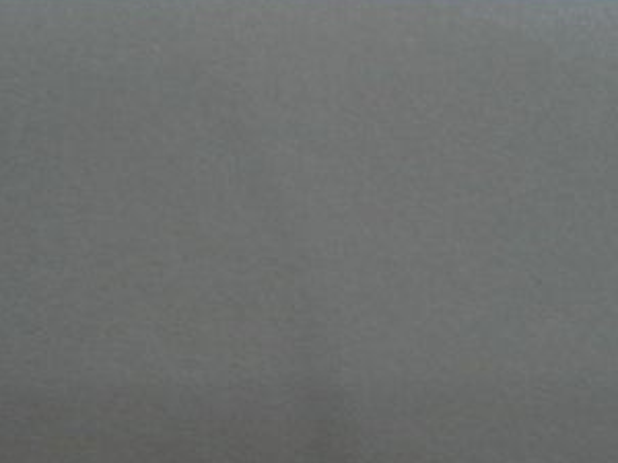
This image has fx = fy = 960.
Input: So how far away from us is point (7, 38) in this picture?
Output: Roughly 18.9 cm.
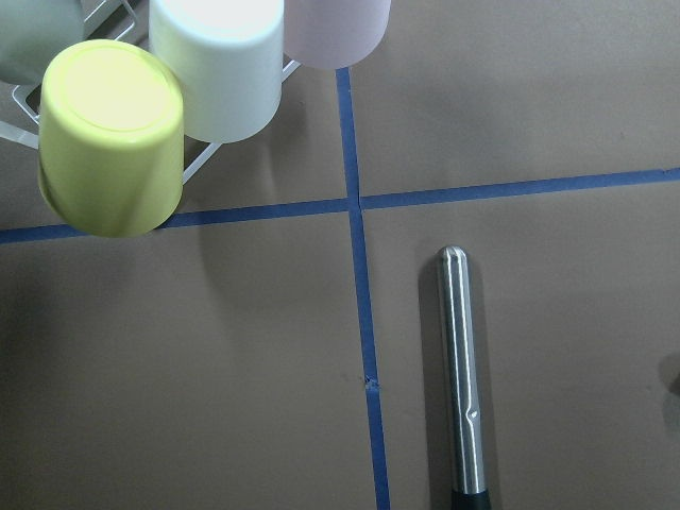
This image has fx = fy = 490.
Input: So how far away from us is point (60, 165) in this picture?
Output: Roughly 22.6 cm.
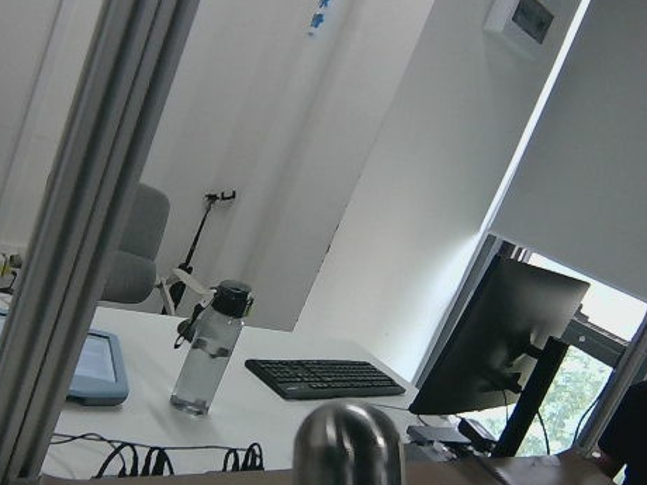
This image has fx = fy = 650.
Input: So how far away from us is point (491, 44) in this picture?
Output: Roughly 260.8 cm.
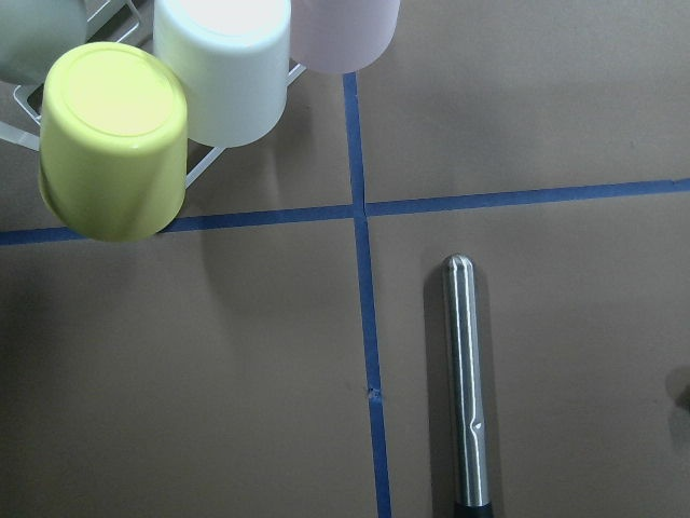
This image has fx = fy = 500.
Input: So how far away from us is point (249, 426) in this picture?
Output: Roughly 36.3 cm.
